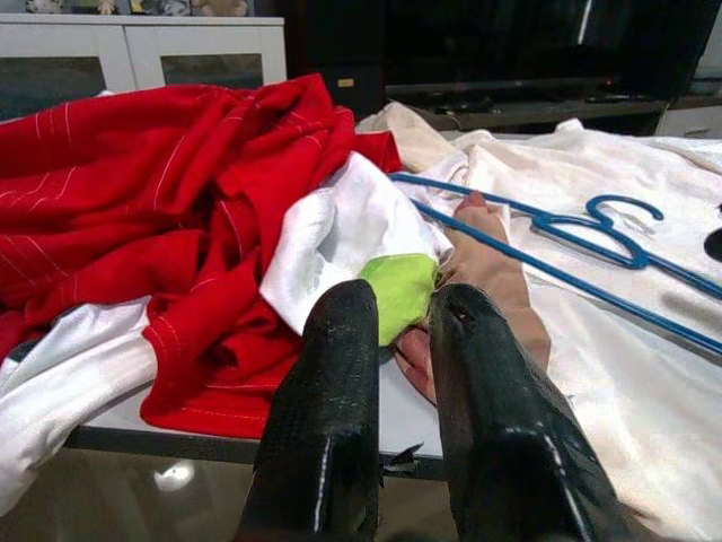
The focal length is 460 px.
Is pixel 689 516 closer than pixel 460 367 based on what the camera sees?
No

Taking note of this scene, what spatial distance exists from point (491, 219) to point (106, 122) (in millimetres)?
263

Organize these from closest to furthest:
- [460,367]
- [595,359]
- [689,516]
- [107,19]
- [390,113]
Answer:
[460,367] < [689,516] < [595,359] < [390,113] < [107,19]

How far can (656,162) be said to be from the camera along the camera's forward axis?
20.80 inches

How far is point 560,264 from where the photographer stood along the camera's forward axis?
30.4 centimetres

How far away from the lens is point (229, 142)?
29.0cm

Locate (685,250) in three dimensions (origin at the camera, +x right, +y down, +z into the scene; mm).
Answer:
(237, -17, 339)

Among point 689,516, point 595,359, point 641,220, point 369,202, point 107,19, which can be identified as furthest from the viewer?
point 107,19

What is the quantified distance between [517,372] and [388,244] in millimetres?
209

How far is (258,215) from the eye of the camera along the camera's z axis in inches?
9.92

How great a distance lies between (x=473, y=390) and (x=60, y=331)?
233mm

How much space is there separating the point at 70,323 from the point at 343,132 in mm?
205

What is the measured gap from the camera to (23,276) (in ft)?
0.77

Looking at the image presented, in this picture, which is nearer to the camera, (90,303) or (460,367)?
(460,367)

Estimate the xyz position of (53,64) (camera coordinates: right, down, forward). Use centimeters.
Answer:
(-71.1, -47.3, 103.9)

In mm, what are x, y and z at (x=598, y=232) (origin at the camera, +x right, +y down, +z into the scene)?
(170, -29, 334)

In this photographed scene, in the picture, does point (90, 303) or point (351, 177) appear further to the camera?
point (351, 177)

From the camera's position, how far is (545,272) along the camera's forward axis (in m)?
0.29

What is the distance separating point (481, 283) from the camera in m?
0.27

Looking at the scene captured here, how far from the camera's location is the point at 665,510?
6.95 inches

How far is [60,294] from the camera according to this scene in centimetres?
23.7

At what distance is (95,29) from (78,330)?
1093 millimetres

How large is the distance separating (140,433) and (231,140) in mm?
179
